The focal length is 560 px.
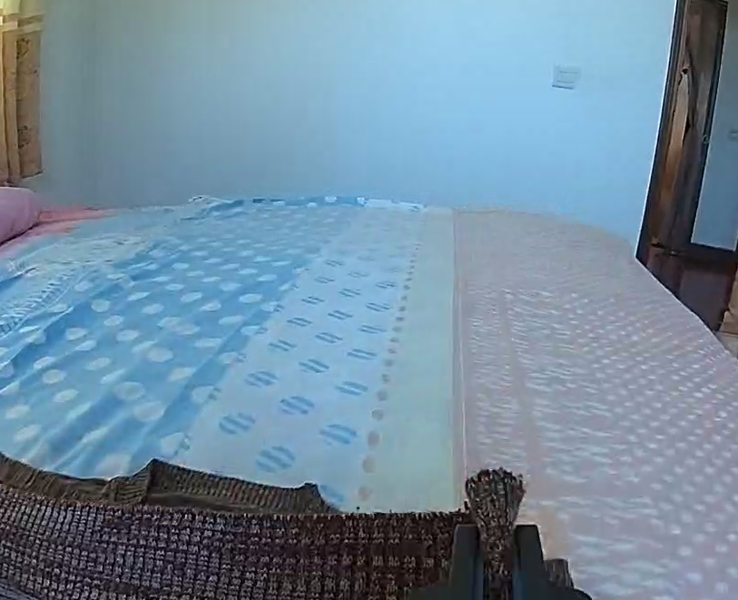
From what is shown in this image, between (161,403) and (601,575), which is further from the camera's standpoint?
(161,403)

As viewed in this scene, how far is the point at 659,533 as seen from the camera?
0.32 meters

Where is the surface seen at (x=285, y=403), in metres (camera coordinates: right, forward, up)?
(-0.077, 0.499, -0.091)

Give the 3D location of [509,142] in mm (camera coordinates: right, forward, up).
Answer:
(541, 2159, 654)

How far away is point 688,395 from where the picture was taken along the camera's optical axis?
51.0 cm

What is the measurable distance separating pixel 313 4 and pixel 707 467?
7.307 feet

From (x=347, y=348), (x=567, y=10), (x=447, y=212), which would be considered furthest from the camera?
(x=567, y=10)

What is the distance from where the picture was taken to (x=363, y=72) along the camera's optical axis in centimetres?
214.0

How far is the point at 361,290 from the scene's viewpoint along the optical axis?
2.554ft

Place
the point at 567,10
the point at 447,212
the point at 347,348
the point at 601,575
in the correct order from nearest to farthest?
the point at 601,575 → the point at 347,348 → the point at 447,212 → the point at 567,10

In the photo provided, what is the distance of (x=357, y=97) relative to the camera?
7.129 feet

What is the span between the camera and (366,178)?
2.27 meters

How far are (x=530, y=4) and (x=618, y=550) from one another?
2.20 metres

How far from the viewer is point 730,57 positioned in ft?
10.41

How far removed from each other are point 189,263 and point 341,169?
4.709ft

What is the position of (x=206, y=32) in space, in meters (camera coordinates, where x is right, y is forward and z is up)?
(-0.739, 2.138, 1.155)

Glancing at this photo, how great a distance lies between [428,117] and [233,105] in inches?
32.08

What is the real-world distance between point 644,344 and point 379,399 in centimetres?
35.9

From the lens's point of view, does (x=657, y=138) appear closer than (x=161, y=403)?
No

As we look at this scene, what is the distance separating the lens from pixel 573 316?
71.6 centimetres

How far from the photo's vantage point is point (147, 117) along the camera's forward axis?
89.48 inches

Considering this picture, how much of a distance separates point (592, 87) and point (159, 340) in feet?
6.63

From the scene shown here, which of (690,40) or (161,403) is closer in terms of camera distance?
(161,403)
